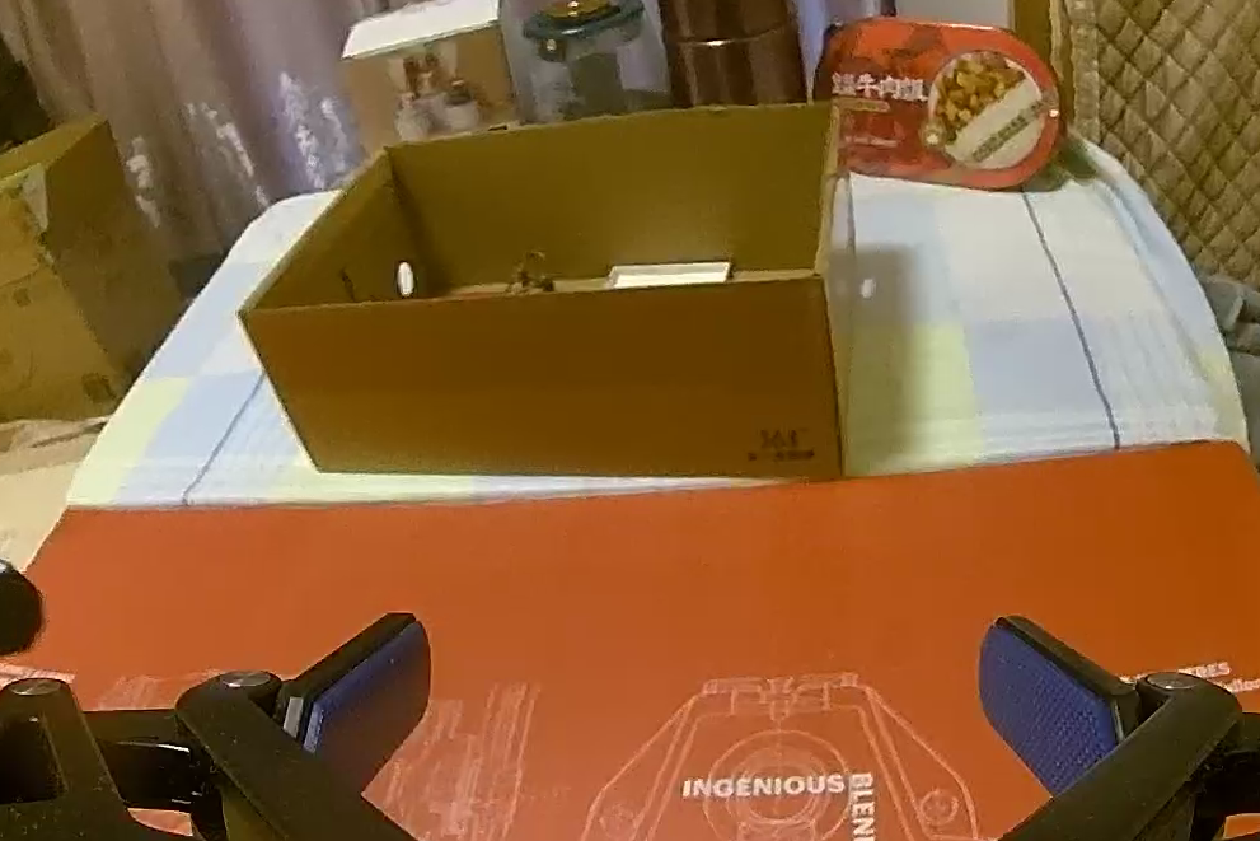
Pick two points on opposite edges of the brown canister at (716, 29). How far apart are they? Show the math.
Physical size ≈ 10.5 cm
Edge pixels: (664, 38), (795, 17)
Size in pixels = √((795 − 664)² + (38 − 17)²) = 133 px
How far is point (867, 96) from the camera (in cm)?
74.2
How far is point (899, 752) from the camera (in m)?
0.380
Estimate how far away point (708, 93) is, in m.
0.735
